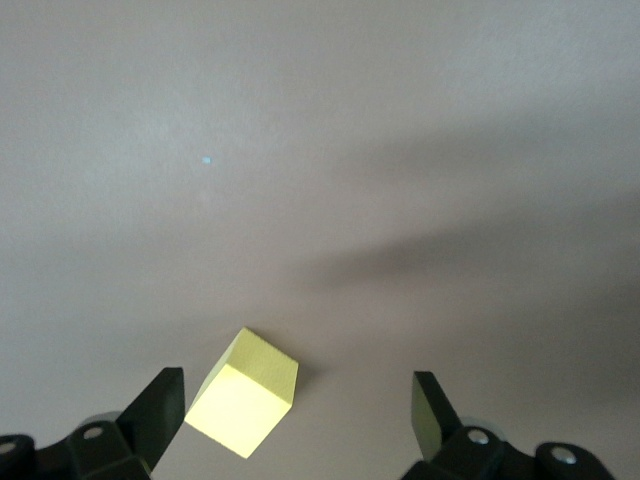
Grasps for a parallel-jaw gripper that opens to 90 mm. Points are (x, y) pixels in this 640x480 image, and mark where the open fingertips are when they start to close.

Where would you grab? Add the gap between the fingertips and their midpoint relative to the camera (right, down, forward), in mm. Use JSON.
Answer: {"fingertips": [[195, 384], [302, 386]], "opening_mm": 89, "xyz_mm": [-62, 117, 322]}

